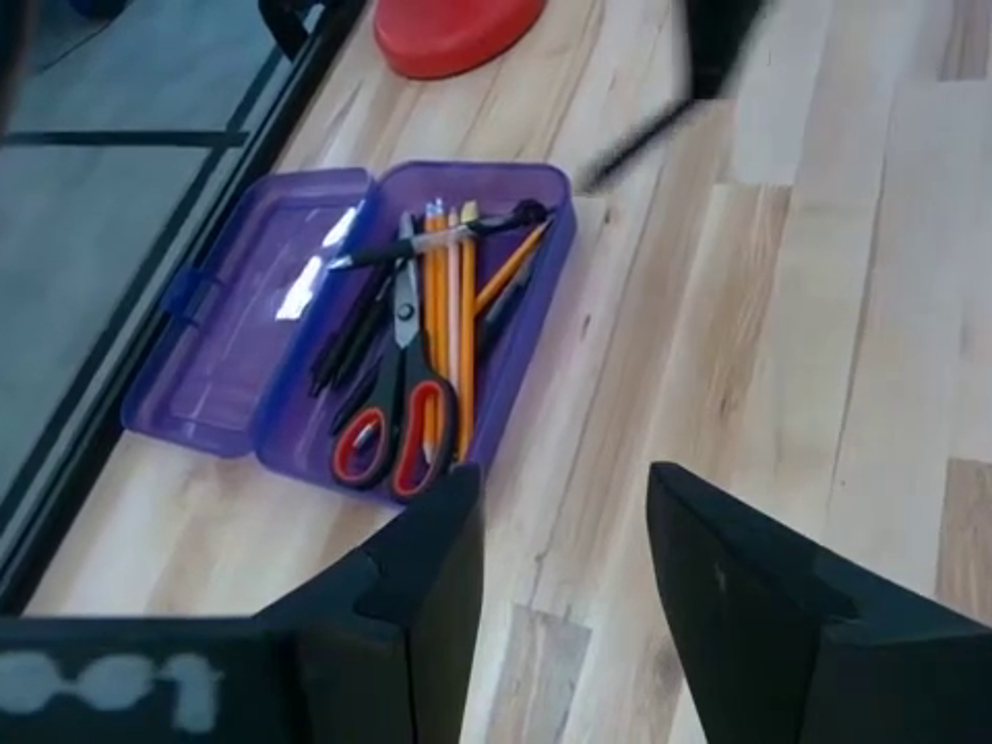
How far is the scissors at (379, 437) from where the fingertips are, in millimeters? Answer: Looks like 284 millimeters.
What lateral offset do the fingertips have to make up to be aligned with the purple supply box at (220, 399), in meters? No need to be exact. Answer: Roughly 0.21 meters to the left for the purple supply box at (220, 399).
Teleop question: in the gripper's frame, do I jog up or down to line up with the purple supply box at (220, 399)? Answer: In gripper coordinates, the vertical direction toward the purple supply box at (220, 399) is down.
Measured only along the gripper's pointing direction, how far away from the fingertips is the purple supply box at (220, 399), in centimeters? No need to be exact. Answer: 32 centimeters along the approach axis.
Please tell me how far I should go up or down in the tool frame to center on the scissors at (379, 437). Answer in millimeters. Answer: The up/down move of the end effector in its own frame that lines it up with the scissors at (379, 437) is 106 millimeters down.
